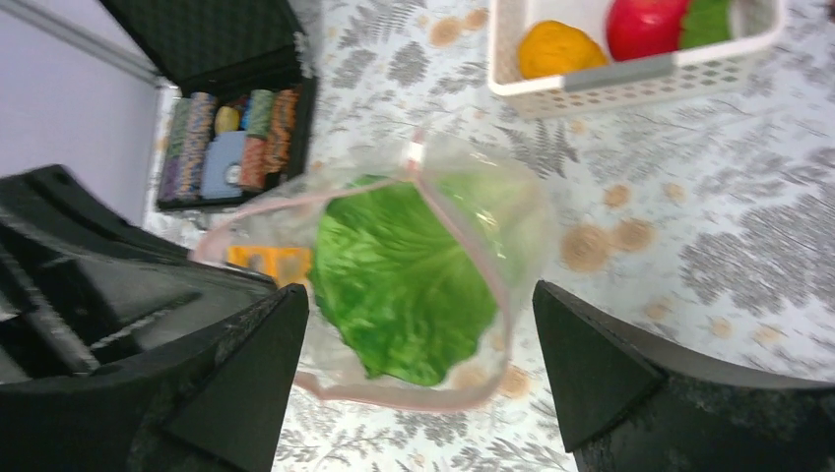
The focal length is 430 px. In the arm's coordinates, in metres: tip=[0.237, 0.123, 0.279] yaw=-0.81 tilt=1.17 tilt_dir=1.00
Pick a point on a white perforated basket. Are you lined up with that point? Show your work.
White perforated basket: pixel (708, 69)
Where the gripper would land if it went straight down: (569, 322)
Error right in the image ≈ 0.128 m
Error up in the image ≈ 0.187 m
Image right, in the arm's axes = (cos(yaw), sin(yaw)) = (cos(-0.81), sin(-0.81)) = (0.689, -0.724)
Image up, in the arm's axes = (-sin(yaw), cos(yaw)) = (0.724, 0.689)
Move = error right × image right + error up × image up = 0.128 × (0.689, -0.724) + 0.187 × (0.724, 0.689) = (0.224, 0.036) m
New position = tip + move = (0.237, 0.123) + (0.224, 0.036) = (0.461, 0.159) m
Length of the move = √(0.224² + 0.036²) = 0.227 m
Lined up (within 0.02 m)? 0.227 ≥ 0.02, so no
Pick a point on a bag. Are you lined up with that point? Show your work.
Bag: pixel (407, 231)
Where the gripper would land if it went straight down: (569, 322)
Error right in the image ≈ -0.044 m
Error up in the image ≈ 0.043 m
Image right, in the arm's axes = (cos(yaw), sin(yaw)) = (cos(-0.81), sin(-0.81)) = (0.689, -0.724)
Image up, in the arm's axes = (-sin(yaw), cos(yaw)) = (0.724, 0.689)
Move = error right × image right + error up × image up = -0.044 × (0.689, -0.724) + 0.043 × (0.724, 0.689) = (0.001, 0.061) m
New position = tip + move = (0.237, 0.123) + (0.001, 0.061) = (0.238, 0.184) m
Length of the move = √(0.001² + 0.061²) = 0.061 m
Lined up (within 0.02 m)? 0.061 ≥ 0.02, so no
